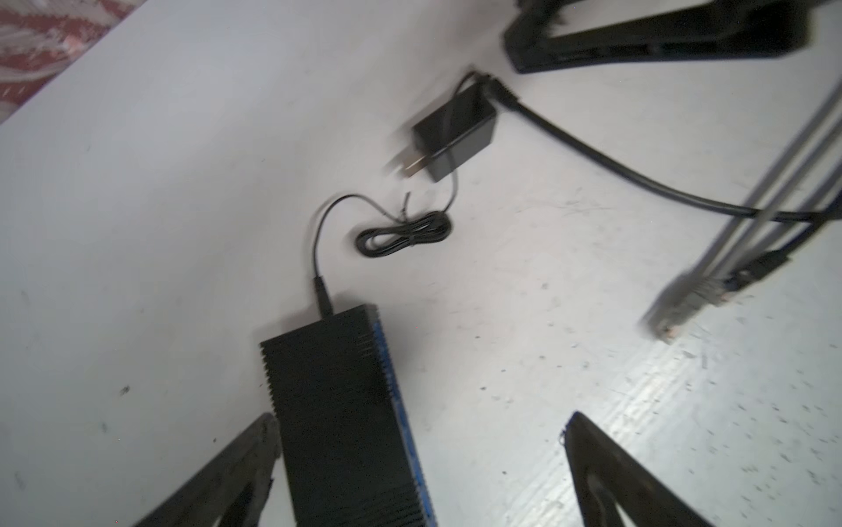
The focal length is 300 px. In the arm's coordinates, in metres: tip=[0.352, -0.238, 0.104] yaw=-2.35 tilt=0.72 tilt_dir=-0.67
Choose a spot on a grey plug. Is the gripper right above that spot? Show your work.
Grey plug: at (674, 314)
Where the gripper would land: (430, 383)
Error right in the image ≈ 0.144 m
Error up in the image ≈ 0.037 m
Image right, in the arm's axes = (cos(yaw), sin(yaw)) = (cos(-2.35), sin(-2.35)) = (-0.703, -0.711)
Image up, in the arm's axes = (-sin(yaw), cos(yaw)) = (0.711, -0.703)
Move = error right * image right + error up * image up = 0.144 * (-0.703, -0.711) + 0.037 * (0.711, -0.703) = (-0.075, -0.128) m
New position = tip + move = (0.352, -0.238) + (-0.075, -0.128) = (0.277, -0.366) m
Length of the move = sqrt((-0.075)^2 + (-0.128)^2) = 0.148 m
Lined up (within 0.02 m)? 0.148 >= 0.02, so no
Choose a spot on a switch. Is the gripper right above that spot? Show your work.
Switch: at (337, 411)
Where the gripper would land: (430, 383)
Error right in the image ≈ -0.050 m
Error up in the image ≈ -0.010 m
Image right, in the arm's axes = (cos(yaw), sin(yaw)) = (cos(-2.35), sin(-2.35)) = (-0.703, -0.711)
Image up, in the arm's axes = (-sin(yaw), cos(yaw)) = (0.711, -0.703)
Move = error right * image right + error up * image up = -0.050 * (-0.703, -0.711) + (-0.010) * (0.711, -0.703) = (0.028, 0.043) m
New position = tip + move = (0.352, -0.238) + (0.028, 0.043) = (0.380, -0.195) m
Length of the move = sqrt(0.028^2 + 0.043^2) = 0.051 m
Lined up (within 0.02 m)? 0.051 >= 0.02, so no
